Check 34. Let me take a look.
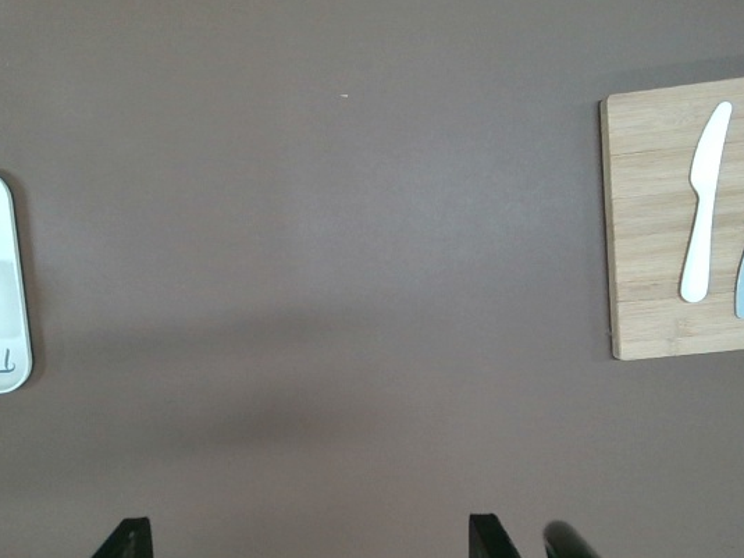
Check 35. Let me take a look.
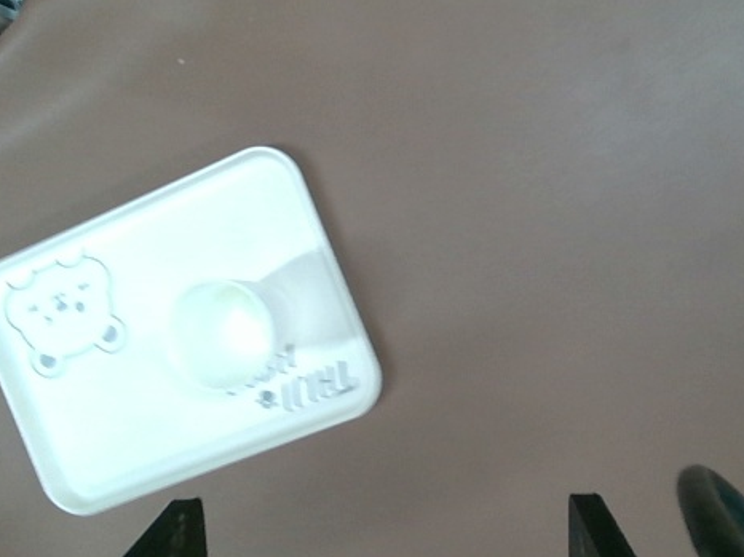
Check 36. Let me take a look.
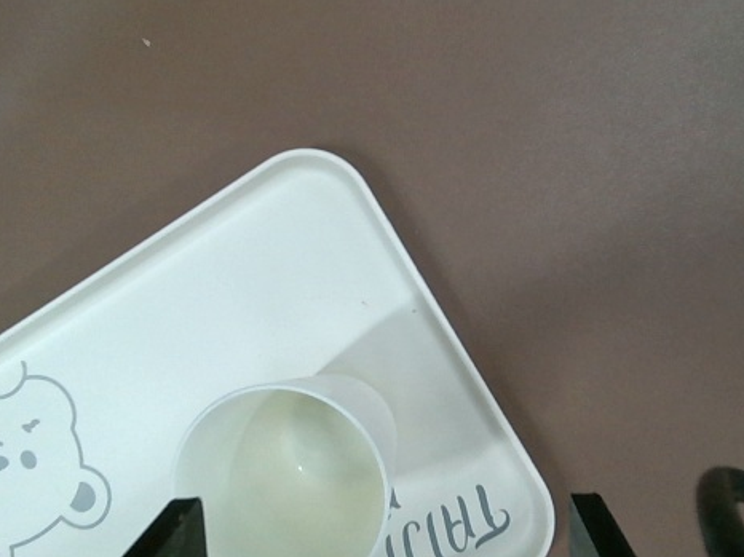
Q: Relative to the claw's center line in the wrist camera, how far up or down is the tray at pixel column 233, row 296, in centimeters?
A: Up by 3.7 cm
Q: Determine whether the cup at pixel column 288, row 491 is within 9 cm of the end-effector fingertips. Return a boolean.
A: False
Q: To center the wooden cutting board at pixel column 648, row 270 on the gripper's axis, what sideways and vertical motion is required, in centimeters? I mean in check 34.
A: Right by 29.0 cm / up by 7.4 cm
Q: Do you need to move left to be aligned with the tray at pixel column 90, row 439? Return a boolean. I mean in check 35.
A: True
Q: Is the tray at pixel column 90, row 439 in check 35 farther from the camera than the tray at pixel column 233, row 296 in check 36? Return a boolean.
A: True
